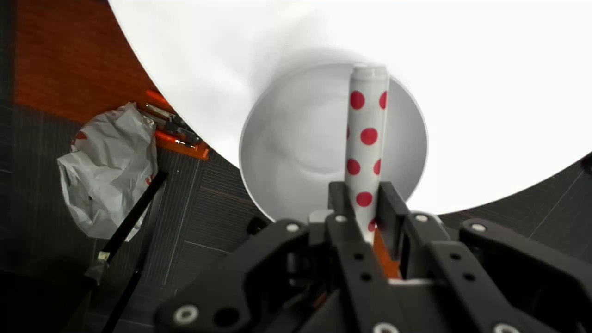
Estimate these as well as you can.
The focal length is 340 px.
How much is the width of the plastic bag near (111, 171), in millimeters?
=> Approximately 237 millimeters.
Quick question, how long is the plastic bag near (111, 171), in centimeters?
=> close to 35.0 centimeters
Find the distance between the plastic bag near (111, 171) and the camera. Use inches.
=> Roughly 35.3 inches from the viewpoint.
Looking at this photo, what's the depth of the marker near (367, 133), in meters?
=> 0.152 meters or so.
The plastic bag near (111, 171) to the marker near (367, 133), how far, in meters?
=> 0.912 meters
